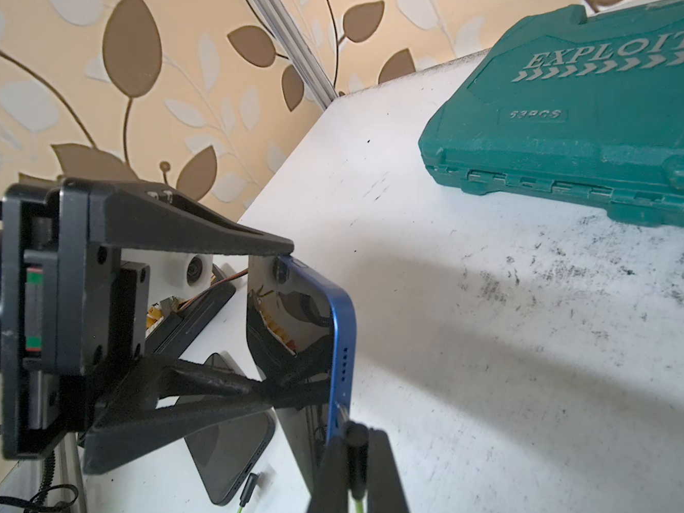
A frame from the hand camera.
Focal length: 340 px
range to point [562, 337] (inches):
8.1
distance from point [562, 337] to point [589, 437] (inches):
2.1
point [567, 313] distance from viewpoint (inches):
8.4
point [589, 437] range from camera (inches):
6.7
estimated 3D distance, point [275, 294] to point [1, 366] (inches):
4.3
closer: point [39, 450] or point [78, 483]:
point [39, 450]
